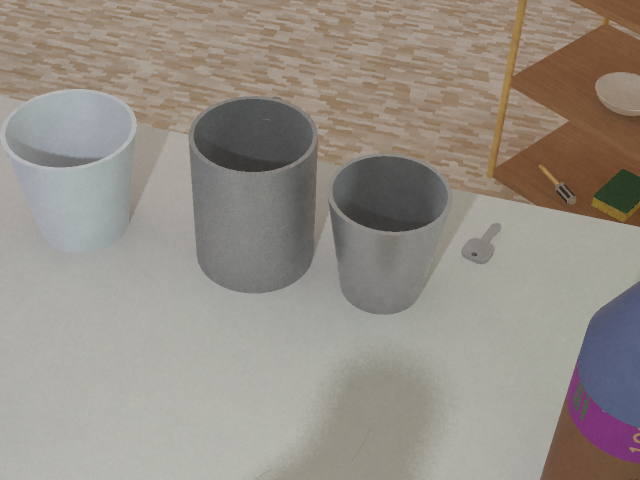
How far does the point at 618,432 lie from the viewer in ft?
1.52

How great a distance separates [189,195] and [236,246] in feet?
0.36

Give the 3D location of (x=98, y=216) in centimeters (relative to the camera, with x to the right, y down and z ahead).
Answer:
(-14.3, -1.5, 66.9)

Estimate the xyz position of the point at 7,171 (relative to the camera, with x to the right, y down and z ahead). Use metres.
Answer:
(-0.226, -0.050, 0.751)

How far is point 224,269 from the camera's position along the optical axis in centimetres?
66.1

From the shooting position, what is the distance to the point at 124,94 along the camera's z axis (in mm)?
2048

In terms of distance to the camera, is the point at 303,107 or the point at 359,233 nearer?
the point at 359,233

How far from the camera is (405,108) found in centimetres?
204.4

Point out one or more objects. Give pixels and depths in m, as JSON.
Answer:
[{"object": "key", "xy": [481, 246], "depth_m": 0.705}, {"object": "mug", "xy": [254, 208], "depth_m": 0.620}]

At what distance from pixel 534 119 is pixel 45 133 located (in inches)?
58.13

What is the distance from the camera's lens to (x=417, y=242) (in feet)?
1.99

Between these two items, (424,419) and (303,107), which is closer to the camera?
(424,419)

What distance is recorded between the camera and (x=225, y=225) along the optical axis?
634 millimetres

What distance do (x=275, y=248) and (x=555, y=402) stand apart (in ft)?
0.63

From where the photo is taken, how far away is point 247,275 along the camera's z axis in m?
0.66

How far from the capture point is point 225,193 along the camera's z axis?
61.6 centimetres

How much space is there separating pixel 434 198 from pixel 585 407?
0.675 ft

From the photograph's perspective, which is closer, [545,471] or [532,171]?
[545,471]
